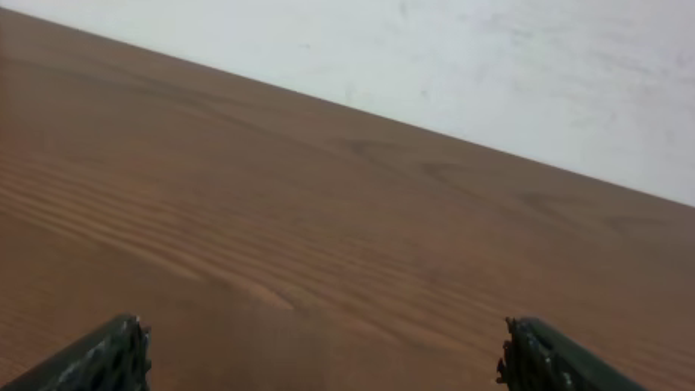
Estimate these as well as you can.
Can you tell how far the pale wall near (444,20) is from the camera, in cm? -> 55.7 centimetres
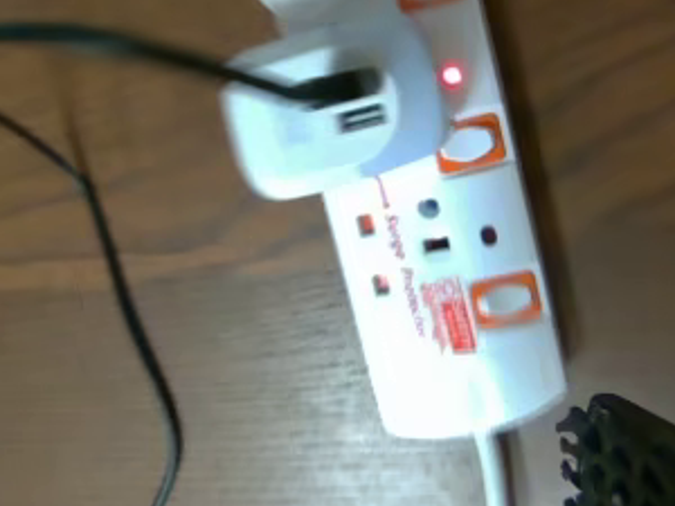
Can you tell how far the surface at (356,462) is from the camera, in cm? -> 32.4 centimetres
